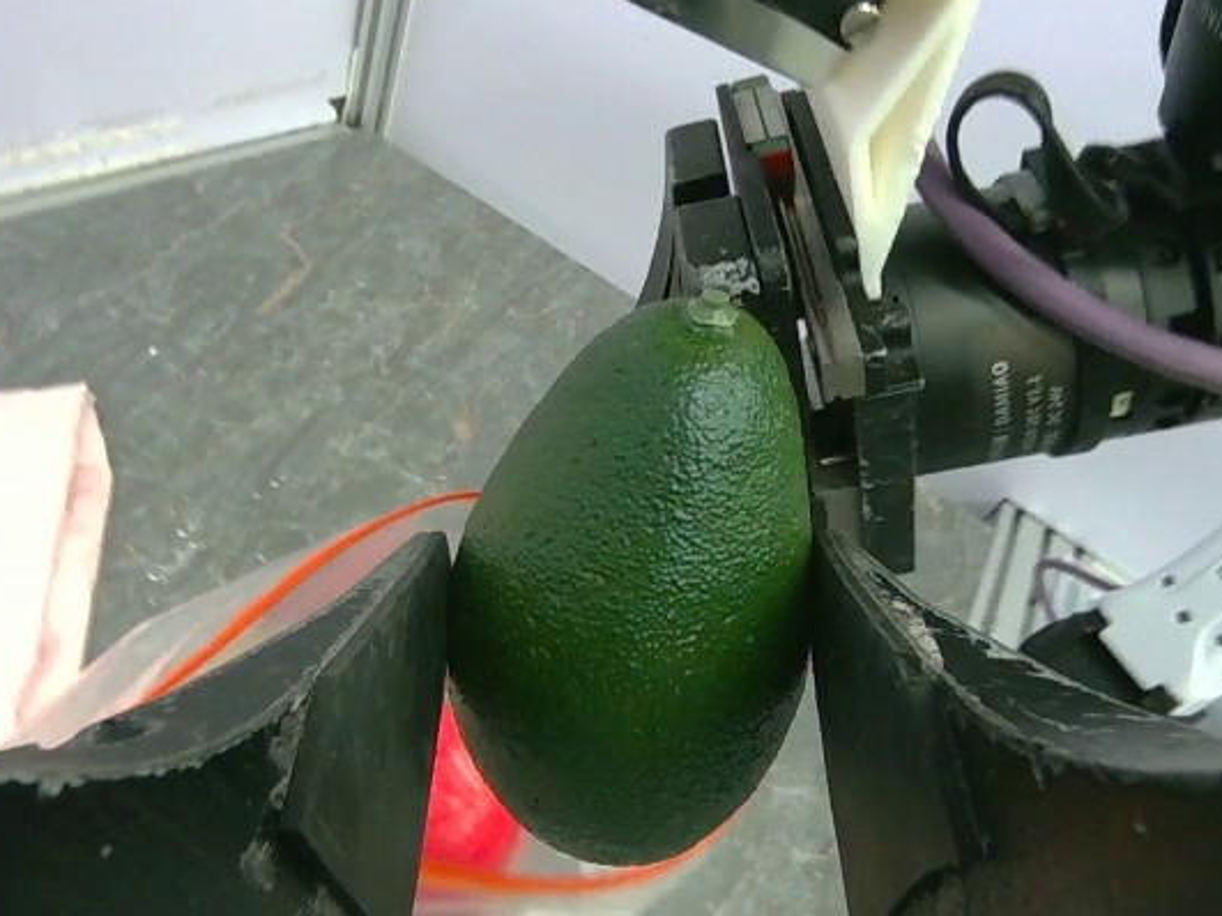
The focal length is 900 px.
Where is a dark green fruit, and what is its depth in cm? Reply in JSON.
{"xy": [631, 553], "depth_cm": 12.0}
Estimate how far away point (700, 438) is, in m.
0.122
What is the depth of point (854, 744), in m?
0.109
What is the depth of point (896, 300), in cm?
15.3
